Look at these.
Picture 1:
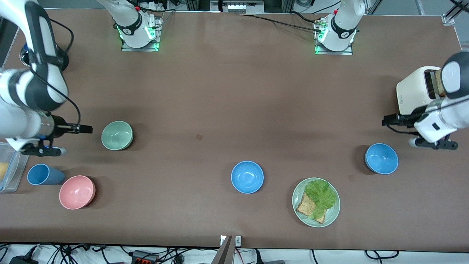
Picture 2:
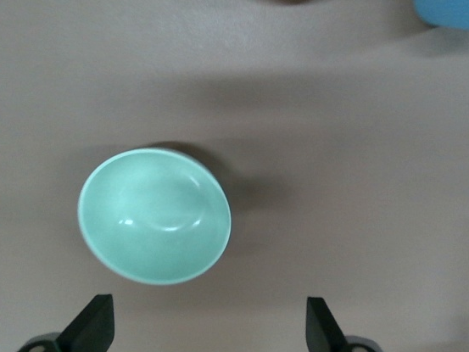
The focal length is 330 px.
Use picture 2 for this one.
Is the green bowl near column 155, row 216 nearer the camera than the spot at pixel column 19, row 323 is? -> yes
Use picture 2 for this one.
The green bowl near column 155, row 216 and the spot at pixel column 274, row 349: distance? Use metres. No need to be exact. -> about 0.24 m
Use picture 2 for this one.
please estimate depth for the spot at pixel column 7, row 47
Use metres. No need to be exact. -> about 0.29 m
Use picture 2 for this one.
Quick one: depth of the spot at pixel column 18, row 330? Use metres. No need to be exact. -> about 0.40 m
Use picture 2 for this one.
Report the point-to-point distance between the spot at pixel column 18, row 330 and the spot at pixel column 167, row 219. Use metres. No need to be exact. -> about 0.26 m
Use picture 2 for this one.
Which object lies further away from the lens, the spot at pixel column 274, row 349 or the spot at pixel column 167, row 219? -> the spot at pixel column 274, row 349
